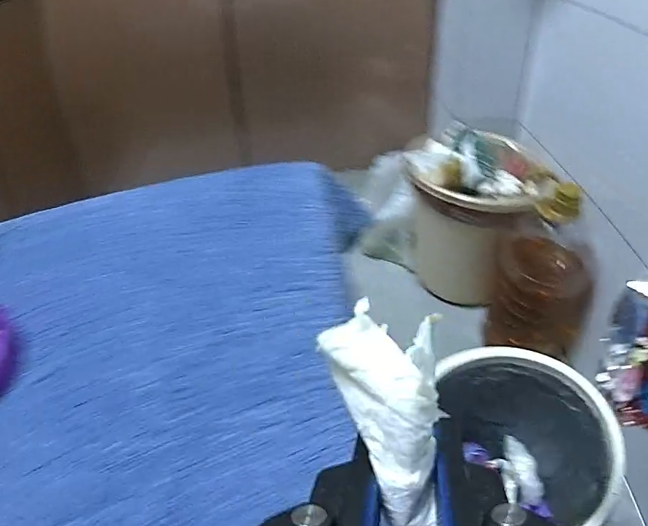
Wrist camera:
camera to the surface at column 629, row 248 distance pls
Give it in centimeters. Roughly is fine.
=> 55
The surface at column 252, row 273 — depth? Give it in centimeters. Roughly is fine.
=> 31
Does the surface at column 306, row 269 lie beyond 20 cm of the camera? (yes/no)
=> yes
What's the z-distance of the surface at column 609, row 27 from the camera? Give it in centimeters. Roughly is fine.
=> 51
